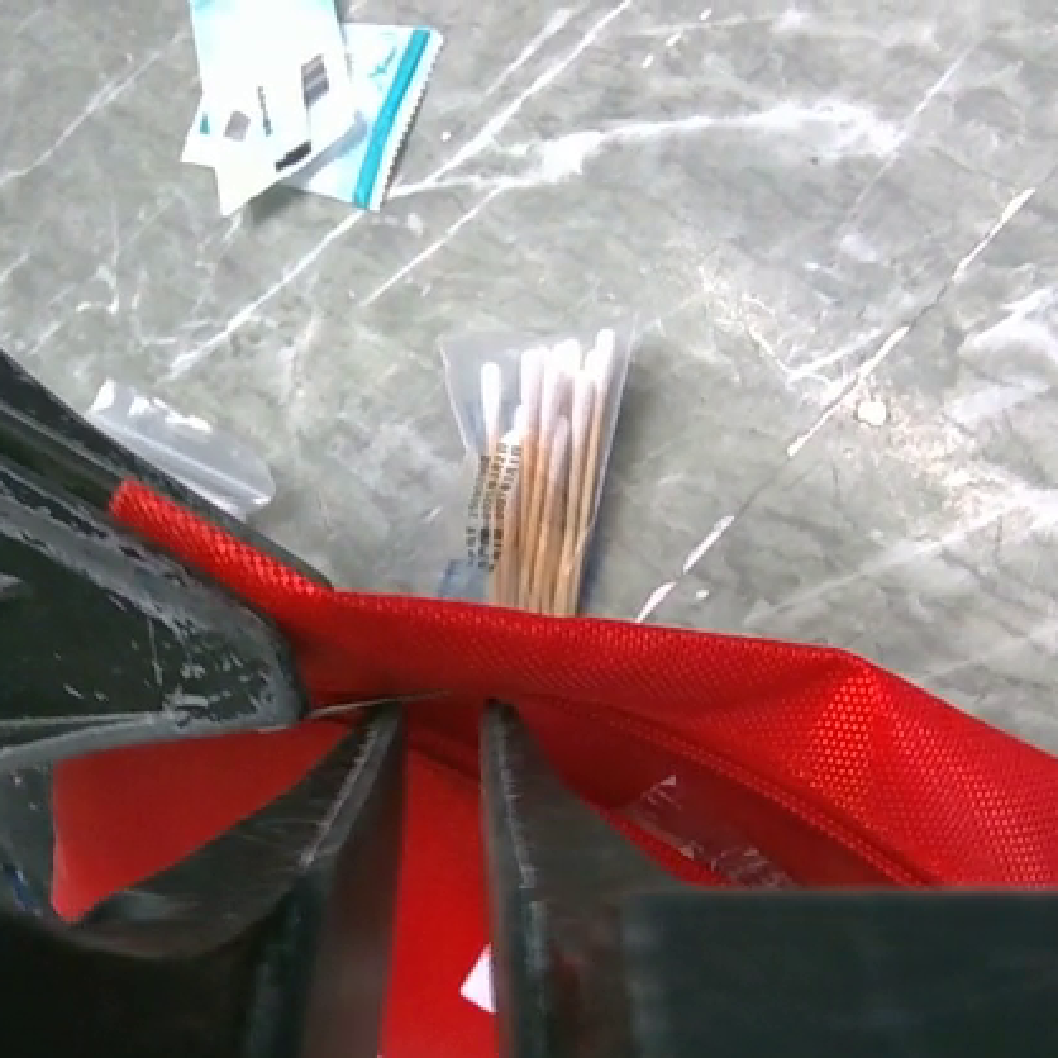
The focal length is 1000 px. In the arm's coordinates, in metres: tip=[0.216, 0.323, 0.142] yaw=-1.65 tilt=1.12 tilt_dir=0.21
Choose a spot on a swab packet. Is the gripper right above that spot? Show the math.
Swab packet: at (388, 56)
Where the gripper would land: (440, 725)
Gap right in the image ≈ -0.096 m
Gap up in the image ≈ 0.225 m
Image right, in the arm's axes = (cos(yaw), sin(yaw)) = (cos(-1.65), sin(-1.65)) = (-0.079, -0.997)
Image up, in the arm's axes = (-sin(yaw), cos(yaw)) = (0.997, -0.079)
Move = gap right × image right + gap up × image up = -0.096 × (-0.079, -0.997) + 0.225 × (0.997, -0.079) = (0.232, 0.078) m
Goal = tip + move = (0.216, 0.323) + (0.232, 0.078) = (0.448, 0.401) m
Length of the move = √(0.232² + 0.078²) = 0.245 m
Lined up (within 0.02 m)? 0.245 ≥ 0.02, so no
